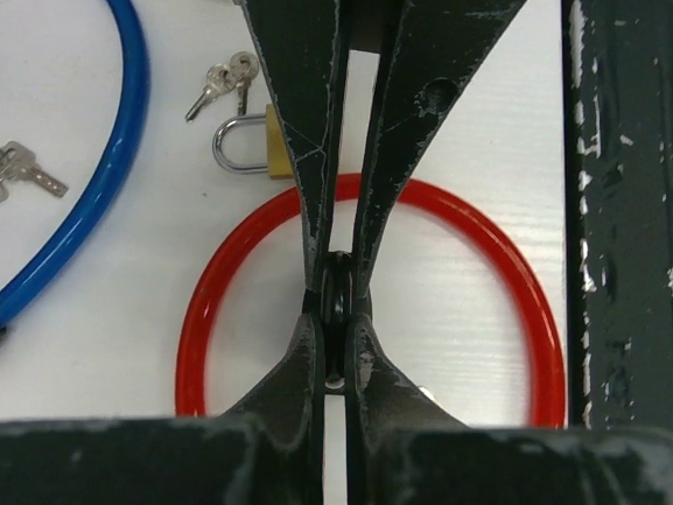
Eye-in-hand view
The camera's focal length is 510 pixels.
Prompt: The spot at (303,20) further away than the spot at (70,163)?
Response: no

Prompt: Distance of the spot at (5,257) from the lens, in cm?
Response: 24.9 cm

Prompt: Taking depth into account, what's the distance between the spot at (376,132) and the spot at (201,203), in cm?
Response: 15.0 cm

